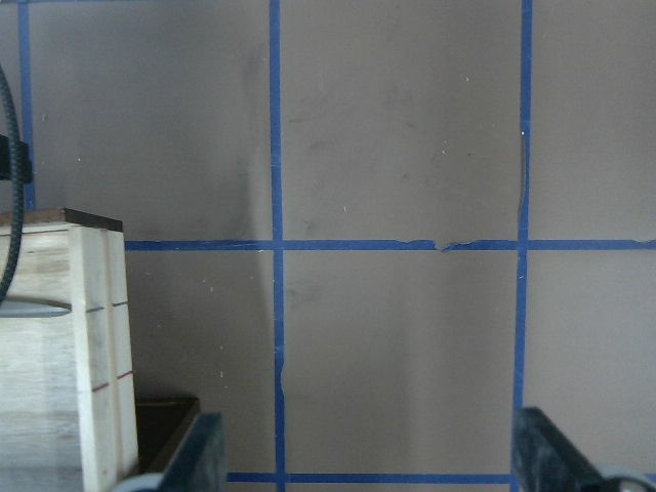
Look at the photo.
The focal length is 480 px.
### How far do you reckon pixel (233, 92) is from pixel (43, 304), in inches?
9.8

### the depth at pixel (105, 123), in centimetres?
46.0

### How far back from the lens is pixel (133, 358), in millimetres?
481

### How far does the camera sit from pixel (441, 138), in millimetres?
455

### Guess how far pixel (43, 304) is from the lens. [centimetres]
36.3

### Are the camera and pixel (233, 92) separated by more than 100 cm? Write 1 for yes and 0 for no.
0

